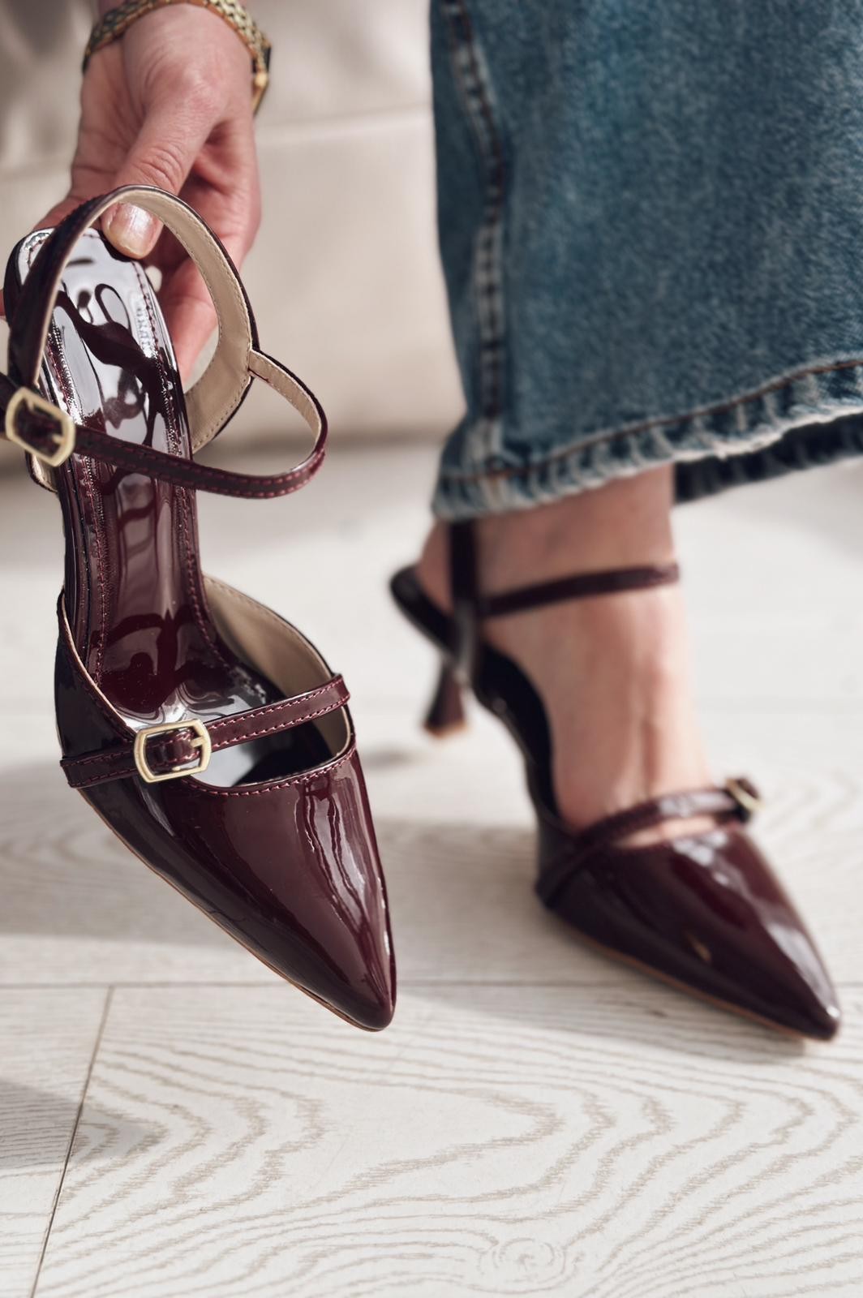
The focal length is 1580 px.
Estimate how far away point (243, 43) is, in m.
0.485
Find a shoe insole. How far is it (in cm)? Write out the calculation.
Pixel: (143, 523)
Edges: (42, 235), (217, 784)
Size in the image = √((217 - 42)² + (784 - 235)²) = 576 px
Physical size ≈ 17.1 cm
Depth = focal length × physical size / size in the image = 1580 × 17.1 / 576 = 46.9 cm
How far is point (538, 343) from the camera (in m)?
0.551
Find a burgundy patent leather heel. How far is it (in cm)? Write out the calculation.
Pixel: (614, 878)
Edges: (412, 570), (821, 1037)
Size in the image = √((821 - 412)² + (1037 - 570)²) = 621 px
Physical size ≈ 21.0 cm
Depth = focal length × physical size / size in the image = 1580 × 21.0 / 621 = 53.4 cm
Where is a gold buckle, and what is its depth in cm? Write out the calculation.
Pixel: (177, 770)
Edges: (135, 761), (211, 740)
Size in the image = √((211 - 135)² + (761 - 740)²) = 79 px
Physical size ≈ 2.1 cm
Depth = focal length × physical size / size in the image = 1580 × 2.1 / 79 = 42.0 cm
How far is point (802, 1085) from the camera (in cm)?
49.8
